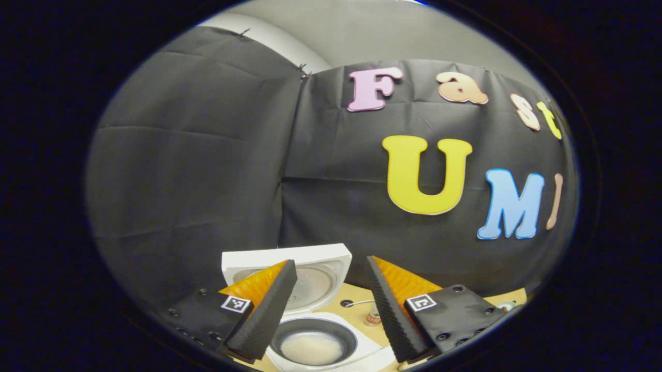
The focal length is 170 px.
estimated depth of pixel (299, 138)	82.3 centimeters
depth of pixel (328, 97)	77.6 centimeters
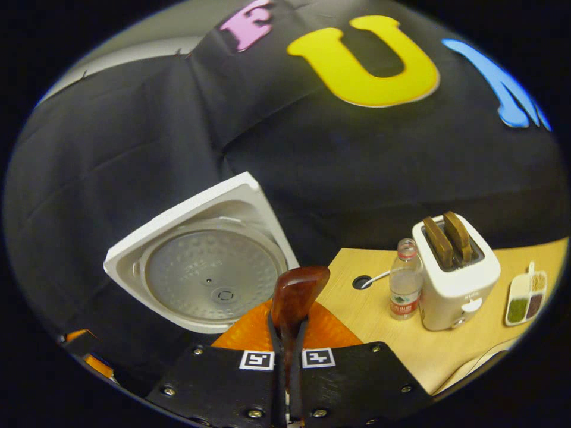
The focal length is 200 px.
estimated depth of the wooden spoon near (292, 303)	9.0 centimeters
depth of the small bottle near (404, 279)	23.6 centimeters
